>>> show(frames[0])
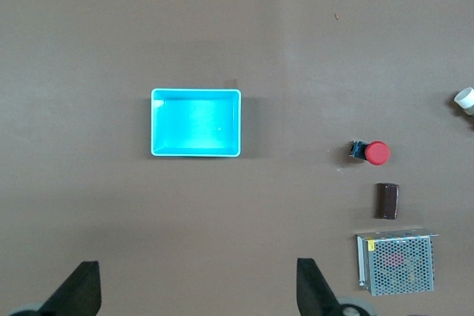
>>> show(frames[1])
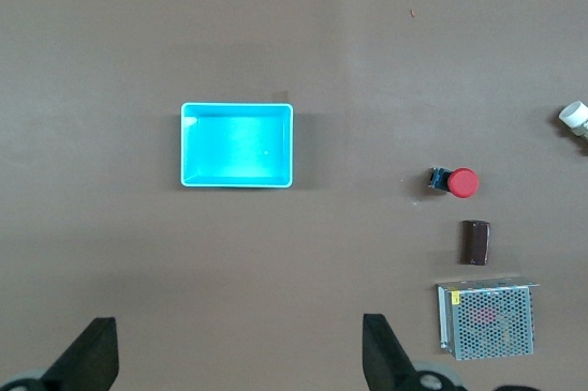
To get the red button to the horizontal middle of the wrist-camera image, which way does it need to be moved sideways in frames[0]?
left
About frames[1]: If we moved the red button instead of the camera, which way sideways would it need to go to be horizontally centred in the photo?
left
